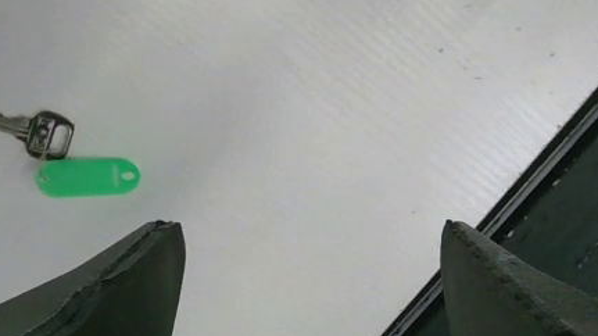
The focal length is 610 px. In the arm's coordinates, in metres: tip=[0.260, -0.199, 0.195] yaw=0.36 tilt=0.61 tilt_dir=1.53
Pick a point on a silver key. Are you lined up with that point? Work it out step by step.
Silver key: pixel (36, 129)
Going straight down, the gripper lands at: (225, 88)
Offset right in the picture: about -0.093 m
Offset up in the picture: about -0.015 m
Picture right, in the arm's axes = (cos(yaw), sin(yaw)) = (cos(0.36), sin(0.36)) = (0.936, 0.352)
Picture up, in the arm's axes = (-sin(yaw), cos(yaw)) = (-0.352, 0.936)
Move = offset right * picture right + offset up * picture up = -0.093 * (0.936, 0.352) + (-0.015) * (-0.352, 0.936) = (-0.082, -0.047) m
New position = tip + move = (0.260, -0.199) + (-0.082, -0.047) = (0.178, -0.246) m
Length of the move = sqrt((-0.082)^2 + (-0.047)^2) = 0.095 m
Lined up (within 0.02 m)? 0.095 >= 0.02, so no
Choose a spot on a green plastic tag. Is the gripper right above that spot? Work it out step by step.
Green plastic tag: pixel (72, 178)
Going straight down, the gripper lands at: (225, 88)
Offset right in the picture: about -0.077 m
Offset up in the picture: about -0.037 m
Picture right, in the arm's axes = (cos(yaw), sin(yaw)) = (cos(0.36), sin(0.36)) = (0.936, 0.352)
Picture up, in the arm's axes = (-sin(yaw), cos(yaw)) = (-0.352, 0.936)
Move = offset right * picture right + offset up * picture up = -0.077 * (0.936, 0.352) + (-0.037) * (-0.352, 0.936) = (-0.059, -0.062) m
New position = tip + move = (0.260, -0.199) + (-0.059, -0.062) = (0.201, -0.261) m
Length of the move = sqrt((-0.059)^2 + (-0.062)^2) = 0.086 m
Lined up (within 0.02 m)? 0.086 >= 0.02, so no
